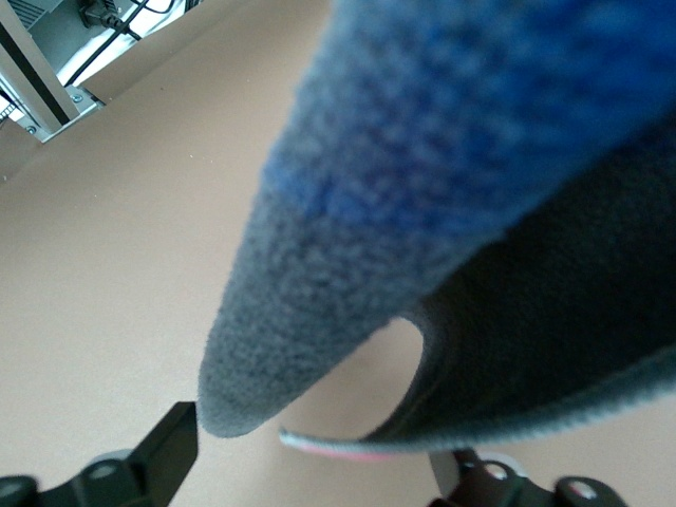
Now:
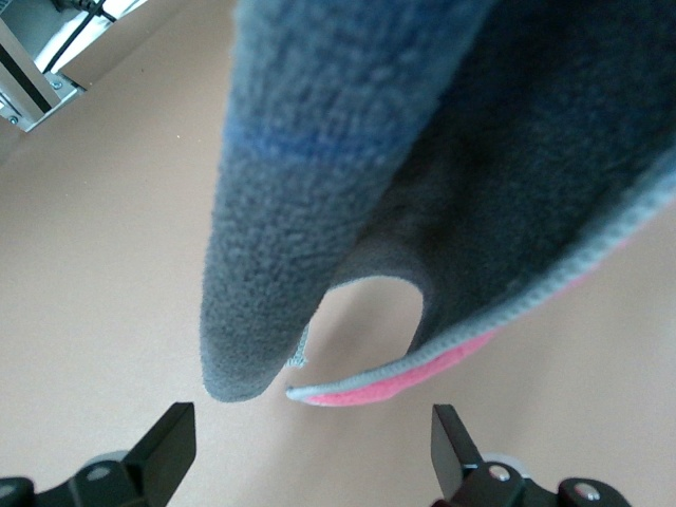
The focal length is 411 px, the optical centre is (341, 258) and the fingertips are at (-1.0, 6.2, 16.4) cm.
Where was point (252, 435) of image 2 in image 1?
[241, 465]
